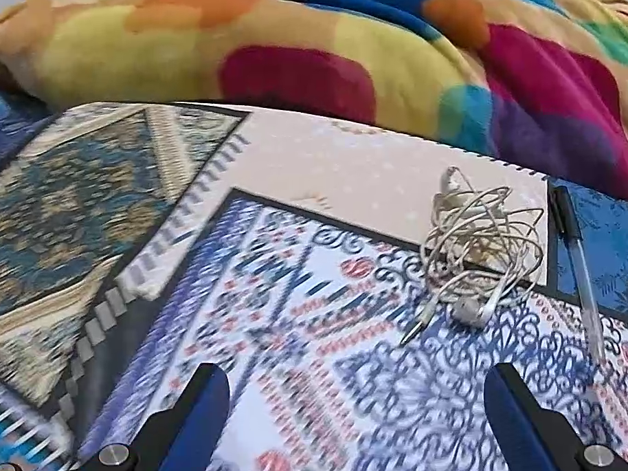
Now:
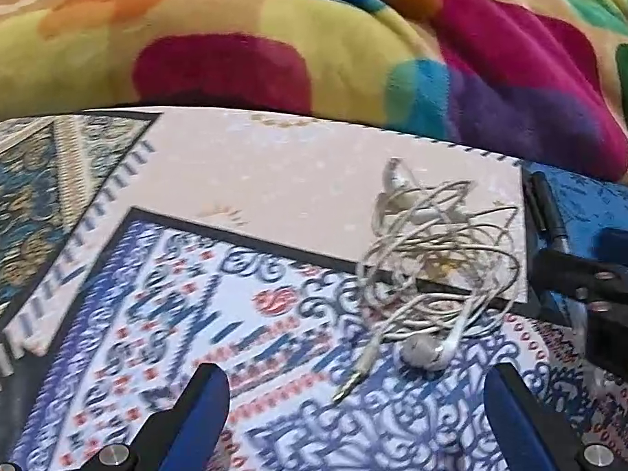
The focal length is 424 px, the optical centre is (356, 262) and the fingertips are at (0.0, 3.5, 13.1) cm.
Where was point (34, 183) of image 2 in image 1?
[133, 160]
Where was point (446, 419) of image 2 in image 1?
[483, 364]
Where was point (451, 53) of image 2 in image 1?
[495, 82]
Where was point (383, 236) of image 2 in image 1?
[439, 226]
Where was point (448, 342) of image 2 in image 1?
[487, 306]
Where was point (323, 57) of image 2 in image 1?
[387, 76]
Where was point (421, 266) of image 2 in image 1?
[467, 251]
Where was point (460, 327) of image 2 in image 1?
[496, 297]
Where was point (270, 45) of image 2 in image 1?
[342, 62]
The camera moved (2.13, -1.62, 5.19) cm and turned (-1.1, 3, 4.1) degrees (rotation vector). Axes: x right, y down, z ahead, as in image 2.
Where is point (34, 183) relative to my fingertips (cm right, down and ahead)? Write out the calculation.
Match in image 1: (133, 160)
Lens distortion: too large to triangulate
Depth ≈ 19.8 cm
Right of the camera ≈ -19.5 cm
Down from the camera ≈ -4.7 cm
From the fingertips = (right, down, depth) - fingertips = (-19.5, -4.7, 19.8) - (0.0, 3.5, 13.1) = (-19.5, -8.2, 6.7) cm
Between the fingers? no
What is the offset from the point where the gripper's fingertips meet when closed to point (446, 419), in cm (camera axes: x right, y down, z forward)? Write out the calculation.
Match in image 1: (483, 364)
Lens distortion: small
Corrected for the turn = (483, 364) rotated by (1.1, -3, -4.1) degrees = (465, 346)
Parallax in y = 346 - 419 = -73 px
Pixels from centre = 346 - 262 = 84 px
Depth = (focal length * move down - pixels from centre * move ahead) / parallax = (424 * (-1.62) - 84 * 5.19) / (-73) = (-686.88 - 435.96) / (-73) = -1122.84 / (-73) = 15.4 cm
Right of the camera ≈ 3.5 cm
Down from the camera ≈ 6.1 cm
From the fingertips = (right, down, depth) - fingertips = (3.5, 6.1, 15.4) - (0.0, 3.5, 13.1) = (3.5, 2.6, 2.3) cm
Between the fingers? no
